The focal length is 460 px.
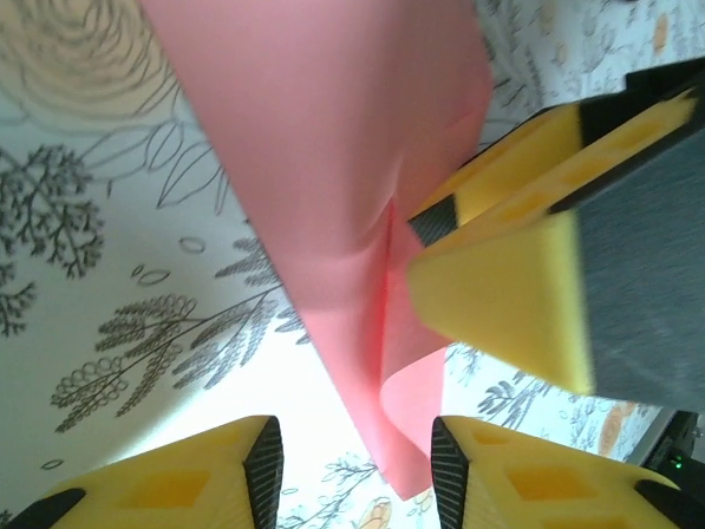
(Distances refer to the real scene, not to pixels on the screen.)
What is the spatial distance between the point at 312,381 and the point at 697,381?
0.281 ft

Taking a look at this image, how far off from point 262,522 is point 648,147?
0.09 metres

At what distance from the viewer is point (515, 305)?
3.33 inches

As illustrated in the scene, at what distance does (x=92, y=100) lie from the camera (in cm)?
8.1

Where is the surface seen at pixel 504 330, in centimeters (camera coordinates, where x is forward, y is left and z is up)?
(8.8, -2.9, -1.3)

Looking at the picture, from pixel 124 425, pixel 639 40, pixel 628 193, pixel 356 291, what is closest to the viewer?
pixel 628 193

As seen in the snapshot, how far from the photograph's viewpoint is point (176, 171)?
9.3cm

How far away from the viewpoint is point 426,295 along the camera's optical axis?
0.330 feet

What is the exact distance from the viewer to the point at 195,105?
0.305ft

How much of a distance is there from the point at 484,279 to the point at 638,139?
1.41 inches

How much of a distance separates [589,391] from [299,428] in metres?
0.07

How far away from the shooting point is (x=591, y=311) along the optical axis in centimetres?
7.8

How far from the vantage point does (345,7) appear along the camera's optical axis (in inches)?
4.45

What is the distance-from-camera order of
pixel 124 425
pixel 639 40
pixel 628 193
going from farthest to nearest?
pixel 639 40 > pixel 124 425 > pixel 628 193

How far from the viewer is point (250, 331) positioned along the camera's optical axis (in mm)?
110

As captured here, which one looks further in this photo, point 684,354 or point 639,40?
point 639,40

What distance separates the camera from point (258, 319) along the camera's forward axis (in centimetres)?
11.1

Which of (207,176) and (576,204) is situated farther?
(207,176)

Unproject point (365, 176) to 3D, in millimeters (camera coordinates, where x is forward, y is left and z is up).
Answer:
(126, -4, 24)

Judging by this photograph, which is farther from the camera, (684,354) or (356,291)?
(356,291)

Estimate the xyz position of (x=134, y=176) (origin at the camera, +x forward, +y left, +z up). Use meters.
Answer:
(0.087, 0.042, 0.017)

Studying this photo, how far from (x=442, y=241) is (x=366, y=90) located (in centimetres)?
4.9

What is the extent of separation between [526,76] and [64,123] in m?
0.15
